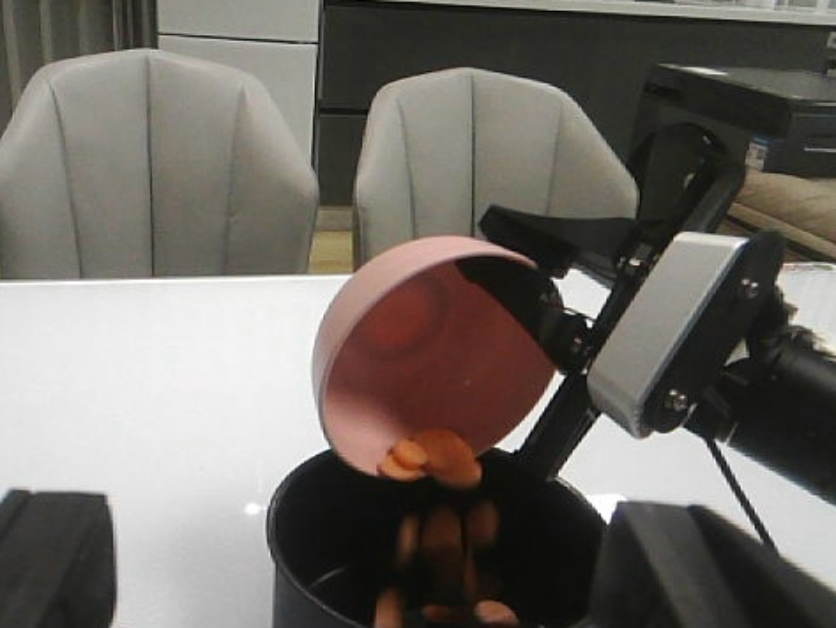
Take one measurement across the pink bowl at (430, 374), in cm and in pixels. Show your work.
True size: about 10.6 cm
Opposite edges: (313, 376), (545, 325)
Apparent size = sqrt((545 - 313)^2 + (376 - 325)^2) = 238 px
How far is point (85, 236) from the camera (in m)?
1.353
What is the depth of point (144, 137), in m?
1.372
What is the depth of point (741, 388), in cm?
33.9
